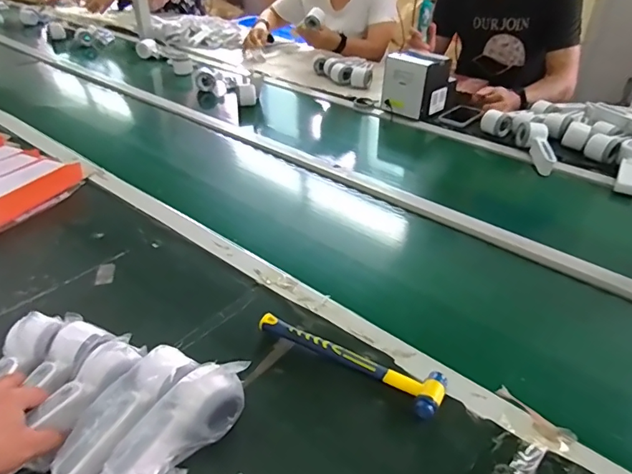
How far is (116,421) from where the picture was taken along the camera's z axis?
48.0 centimetres

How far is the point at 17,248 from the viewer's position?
794 millimetres

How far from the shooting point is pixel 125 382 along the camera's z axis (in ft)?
1.650

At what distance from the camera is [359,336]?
64.1 centimetres

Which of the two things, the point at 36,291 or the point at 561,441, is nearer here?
the point at 561,441

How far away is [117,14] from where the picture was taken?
6.988 ft

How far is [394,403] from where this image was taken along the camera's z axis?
543 millimetres

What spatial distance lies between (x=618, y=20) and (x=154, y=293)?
2.580 metres

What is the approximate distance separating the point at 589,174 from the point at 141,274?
2.978ft

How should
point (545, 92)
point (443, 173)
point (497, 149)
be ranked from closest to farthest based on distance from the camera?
1. point (497, 149)
2. point (545, 92)
3. point (443, 173)

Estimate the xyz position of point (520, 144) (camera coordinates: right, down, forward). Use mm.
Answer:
(471, -214, 1103)

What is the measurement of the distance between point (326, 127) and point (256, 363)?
158.4 cm

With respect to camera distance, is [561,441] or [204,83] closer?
[561,441]

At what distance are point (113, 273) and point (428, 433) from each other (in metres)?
0.513

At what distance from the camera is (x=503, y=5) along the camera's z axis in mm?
1428

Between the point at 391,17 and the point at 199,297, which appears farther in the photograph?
the point at 391,17

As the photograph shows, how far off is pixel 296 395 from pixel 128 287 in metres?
0.320

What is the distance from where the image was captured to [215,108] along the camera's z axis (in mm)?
1445

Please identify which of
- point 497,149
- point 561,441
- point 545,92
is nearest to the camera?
point 561,441

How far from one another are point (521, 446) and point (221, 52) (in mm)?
1660

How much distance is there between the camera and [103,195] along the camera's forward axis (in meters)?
0.936

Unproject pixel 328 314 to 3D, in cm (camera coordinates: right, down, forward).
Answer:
(1.8, 10.8, 66.8)

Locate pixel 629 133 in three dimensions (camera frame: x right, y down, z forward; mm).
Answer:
(710, -234, 1083)
